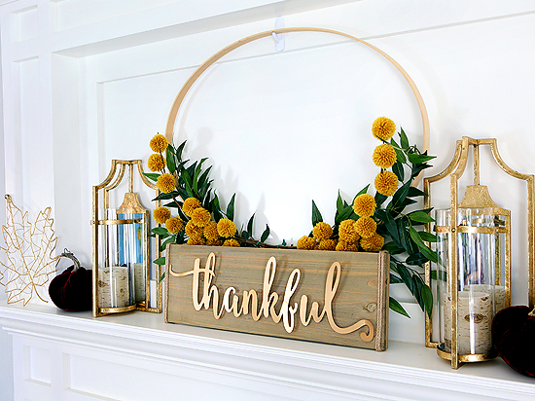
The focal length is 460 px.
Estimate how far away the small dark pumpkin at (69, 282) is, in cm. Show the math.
Endpoints: (66, 248), (66, 311)
Actual size: about 18.4 cm
Size in pixels = 311 - 248 = 63 px
Depth = focal length * actual size / size in pixels = 460 * 18.4 / 63 = 134.3 cm
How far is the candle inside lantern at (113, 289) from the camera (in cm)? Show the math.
Endpoints: (113, 266), (113, 307)
Actual size: about 11.7 cm
Size in pixels = 307 - 266 = 41 px
Depth = focal length * actual size / size in pixels = 460 * 11.7 / 41 = 131.3 cm
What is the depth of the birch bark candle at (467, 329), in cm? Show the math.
Endpoints: (468, 290), (468, 354)
Actual size: about 12.2 cm
Size in pixels = 354 - 290 = 64 px
Depth = focal length * actual size / size in pixels = 460 * 12.2 / 64 = 87.7 cm
